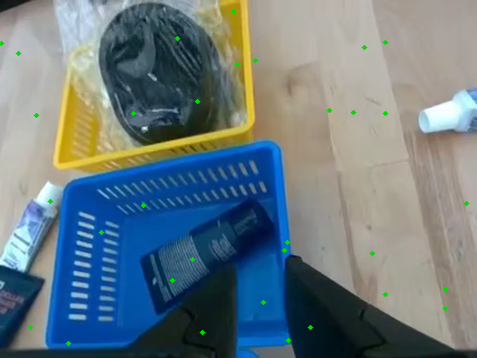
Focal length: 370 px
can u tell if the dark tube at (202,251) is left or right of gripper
Pretty sure it's left.
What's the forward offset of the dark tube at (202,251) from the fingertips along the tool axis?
About 12.2 cm along the axis.
